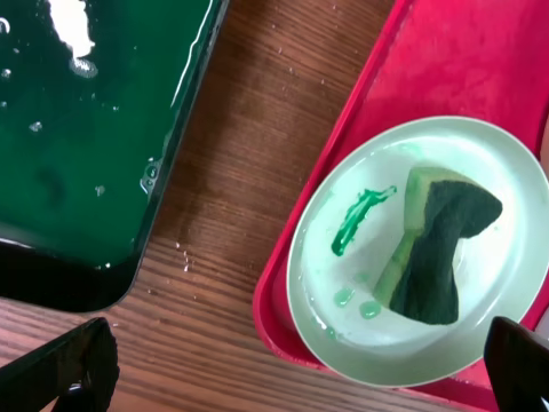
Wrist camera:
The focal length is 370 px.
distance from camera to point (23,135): 19.5 centimeters
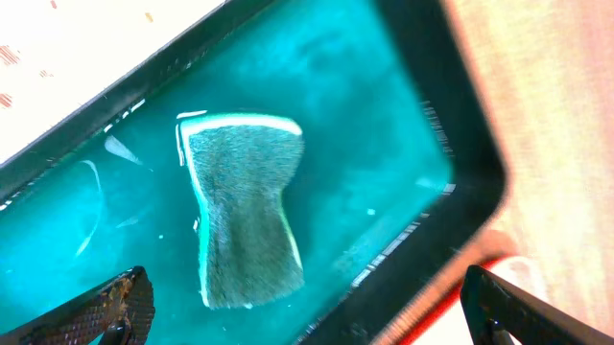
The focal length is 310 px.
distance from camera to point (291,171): 15.6 centimeters
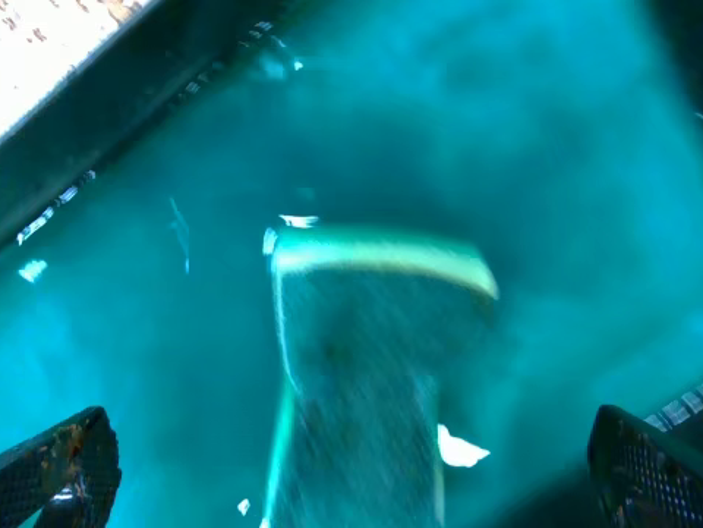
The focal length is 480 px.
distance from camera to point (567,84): 12.6 centimeters
